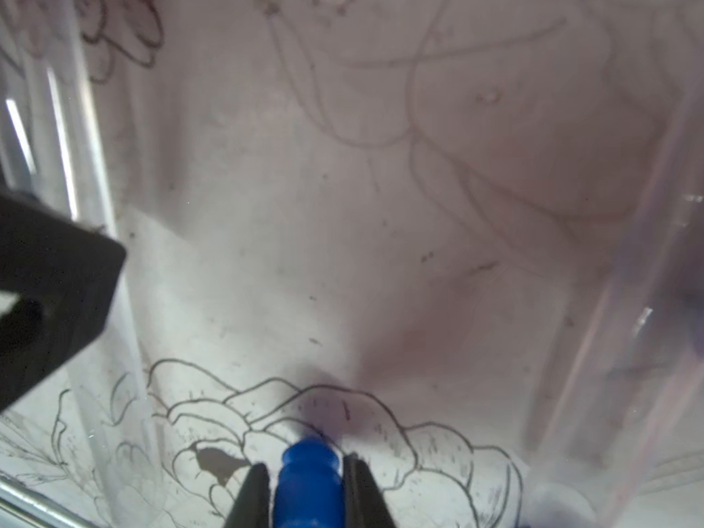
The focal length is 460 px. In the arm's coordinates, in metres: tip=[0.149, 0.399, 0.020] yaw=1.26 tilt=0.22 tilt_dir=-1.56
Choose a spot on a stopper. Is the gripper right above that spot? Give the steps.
Stopper: pixel (305, 502)
Where the gripper would land: (309, 490)
Error right in the image: about 0.000 m
Error up in the image: about 0.004 m
Image right, in the arm's axes = (cos(yaw), sin(yaw)) = (cos(1.26), sin(1.26)) = (0.306, 0.952)
Image up, in the arm's axes = (-sin(yaw), cos(yaw)) = (-0.952, 0.306)
Move = error right * image right + error up * image up = 0.000 * (0.306, 0.952) + 0.004 * (-0.952, 0.306) = (-0.004, 0.001) m
New position = tip + move = (0.149, 0.399) + (-0.004, 0.001) = (0.145, 0.400) m
Length of the move = sqrt((-0.004)^2 + 0.001^2) = 0.004 m
Lined up (within 0.02 m)? 0.004 < 0.02, so yes
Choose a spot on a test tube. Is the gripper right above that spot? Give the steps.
Test tube: pixel (33, 114)
Where the gripper would land: (309, 490)
Error right in the image: about -0.051 m
Error up in the image: about 0.068 m
Image right, in the arm's axes = (cos(yaw), sin(yaw)) = (cos(1.26), sin(1.26)) = (0.306, 0.952)
Image up, in the arm's axes = (-sin(yaw), cos(yaw)) = (-0.952, 0.306)
Move = error right * image right + error up * image up = -0.051 * (0.306, 0.952) + 0.068 * (-0.952, 0.306) = (-0.080, -0.028) m
New position = tip + move = (0.149, 0.399) + (-0.080, -0.028) = (0.069, 0.371) m
Length of the move = sqrt((-0.080)^2 + (-0.028)^2) = 0.085 m
Lined up (within 0.02 m)? 0.085 >= 0.02, so no
